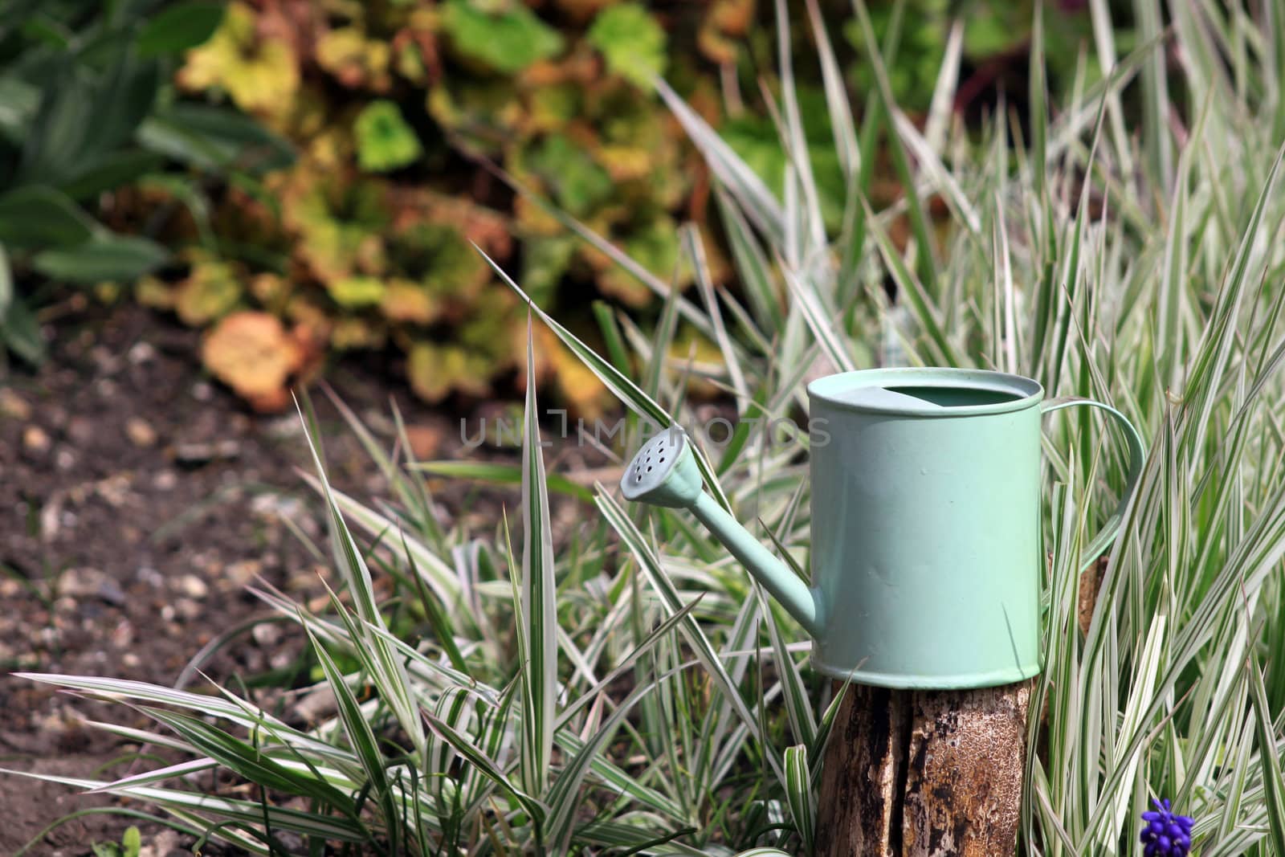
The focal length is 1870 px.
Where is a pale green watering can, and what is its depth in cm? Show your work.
Position in the image: (906, 523)
Edge pixels: (625, 496), (1107, 542)
Apparent size = √((1107 - 625)² + (542 - 496)²) = 484 px
True size ≈ 18.3 cm
Depth = focal length · true size / apparent size = 1870 · 18.3 / 484 = 70.7 cm
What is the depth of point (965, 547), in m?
0.703
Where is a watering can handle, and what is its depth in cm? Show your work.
Position in the image: (1128, 486)
Edge pixels: (1100, 402), (1115, 540)
Apparent size = √((1115 - 1100)² + (540 - 402)²) = 139 px
True size ≈ 5.6 cm
Depth = focal length · true size / apparent size = 1870 · 5.6 / 139 = 75.3 cm
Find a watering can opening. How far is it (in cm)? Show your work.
Position in the image: (927, 391)
Edge pixels: (809, 391), (1042, 393)
Apparent size = √((1042 - 809)² + (393 - 391)²) = 233 px
True size ≈ 9.2 cm
Depth = focal length · true size / apparent size = 1870 · 9.2 / 233 = 73.8 cm
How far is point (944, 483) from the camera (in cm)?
69.7
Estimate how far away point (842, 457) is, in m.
0.709
